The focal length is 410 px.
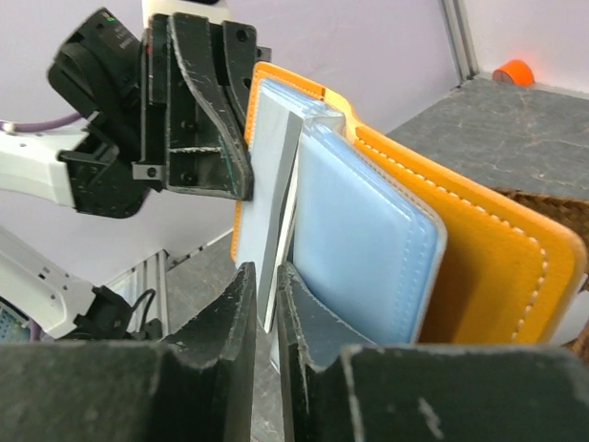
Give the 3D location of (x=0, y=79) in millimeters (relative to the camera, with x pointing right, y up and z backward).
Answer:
(-462, 222, -618)

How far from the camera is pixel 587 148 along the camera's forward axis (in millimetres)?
536

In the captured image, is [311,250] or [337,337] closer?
[337,337]

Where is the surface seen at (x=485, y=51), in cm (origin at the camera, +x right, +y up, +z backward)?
(35.7, 31.9, -79.3)

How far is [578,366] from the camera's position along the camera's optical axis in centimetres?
3.4

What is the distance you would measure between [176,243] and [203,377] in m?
0.835

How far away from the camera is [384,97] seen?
2.756 feet

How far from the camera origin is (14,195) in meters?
0.703

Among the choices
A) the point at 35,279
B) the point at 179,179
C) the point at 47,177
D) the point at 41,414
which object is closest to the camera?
the point at 41,414

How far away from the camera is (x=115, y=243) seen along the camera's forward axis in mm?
805

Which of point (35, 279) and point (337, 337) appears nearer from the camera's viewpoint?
point (337, 337)

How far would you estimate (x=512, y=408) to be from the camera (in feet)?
0.105

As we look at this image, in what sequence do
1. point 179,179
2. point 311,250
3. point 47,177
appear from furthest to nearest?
point 47,177, point 179,179, point 311,250

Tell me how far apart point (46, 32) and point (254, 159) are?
2.045 feet

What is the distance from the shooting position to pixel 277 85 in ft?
0.556

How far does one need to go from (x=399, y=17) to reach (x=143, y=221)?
0.622 metres

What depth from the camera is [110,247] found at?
806 millimetres

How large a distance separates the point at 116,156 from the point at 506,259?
0.303 m

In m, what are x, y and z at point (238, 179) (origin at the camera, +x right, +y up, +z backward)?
(-0.025, 0.018, -0.183)

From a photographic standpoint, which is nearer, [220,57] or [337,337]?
[337,337]

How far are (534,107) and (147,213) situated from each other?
0.690m

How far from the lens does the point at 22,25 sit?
23.50 inches

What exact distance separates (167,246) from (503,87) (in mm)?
693
